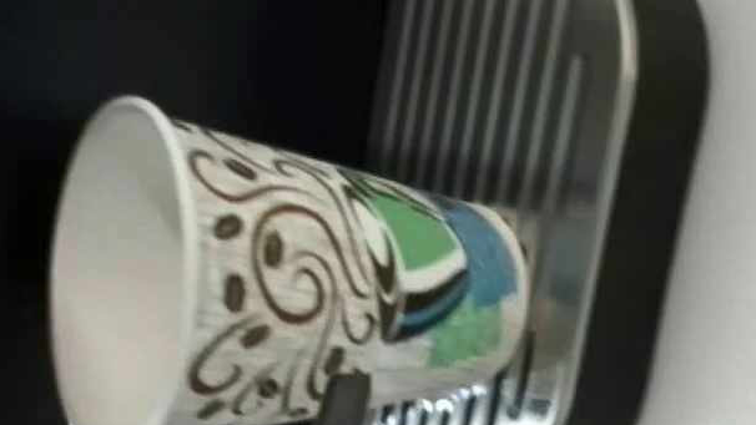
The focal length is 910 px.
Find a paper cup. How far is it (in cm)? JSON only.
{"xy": [312, 278], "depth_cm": 21.2}
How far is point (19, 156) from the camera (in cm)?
26.1
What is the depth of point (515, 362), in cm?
27.3
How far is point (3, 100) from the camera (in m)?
0.255
